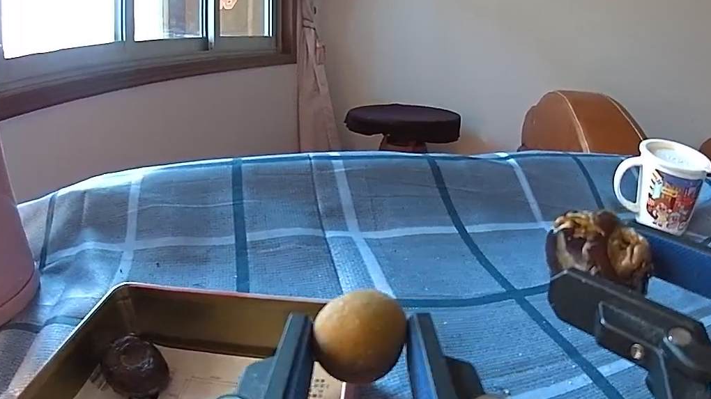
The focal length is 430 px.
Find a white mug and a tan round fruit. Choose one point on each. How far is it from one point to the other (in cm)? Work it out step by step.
White mug: at (671, 170), depth ≈ 38.4 cm
Tan round fruit: at (362, 327), depth ≈ 10.7 cm
Difference in the image plane ≈ 36.0 cm
Depth difference = 38.4 − 10.7 = 27.7 cm
Straight-line distance = √(difference in the image plane² + depth difference²) = √(36.0² + 27.7²) = 45.4 cm
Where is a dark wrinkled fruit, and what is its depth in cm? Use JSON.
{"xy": [133, 365], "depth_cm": 19.6}
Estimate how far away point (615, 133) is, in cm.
122.5
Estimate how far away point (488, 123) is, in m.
2.447
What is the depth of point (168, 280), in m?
0.318
